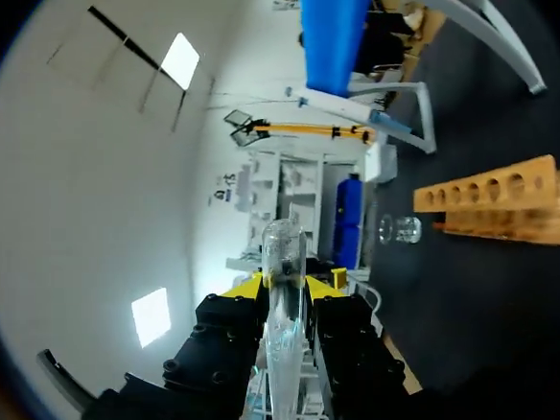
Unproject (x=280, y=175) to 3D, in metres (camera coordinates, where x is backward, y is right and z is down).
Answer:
(-2.062, 0.004, -0.360)

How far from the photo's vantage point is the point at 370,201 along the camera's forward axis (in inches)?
81.65

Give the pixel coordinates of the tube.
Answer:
(283, 316)

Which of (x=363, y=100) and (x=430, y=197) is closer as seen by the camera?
(x=430, y=197)

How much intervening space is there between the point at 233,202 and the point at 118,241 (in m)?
1.494

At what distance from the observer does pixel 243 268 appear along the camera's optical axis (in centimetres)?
194.4

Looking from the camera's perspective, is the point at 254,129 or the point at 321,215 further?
the point at 321,215

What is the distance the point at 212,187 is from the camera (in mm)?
2595

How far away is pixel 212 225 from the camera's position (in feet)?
8.491

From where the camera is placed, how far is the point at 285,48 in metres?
2.455

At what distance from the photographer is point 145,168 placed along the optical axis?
5.662ft

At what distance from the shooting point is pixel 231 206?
2.545 meters

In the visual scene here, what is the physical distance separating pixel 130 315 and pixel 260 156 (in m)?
2.202

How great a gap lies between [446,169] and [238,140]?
2079 millimetres

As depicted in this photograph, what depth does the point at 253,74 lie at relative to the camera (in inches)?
99.76

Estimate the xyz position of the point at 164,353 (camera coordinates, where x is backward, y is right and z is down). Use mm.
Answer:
(-1905, -1589, 1968)

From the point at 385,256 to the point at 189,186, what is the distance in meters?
2.607

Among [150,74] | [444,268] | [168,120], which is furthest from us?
[168,120]
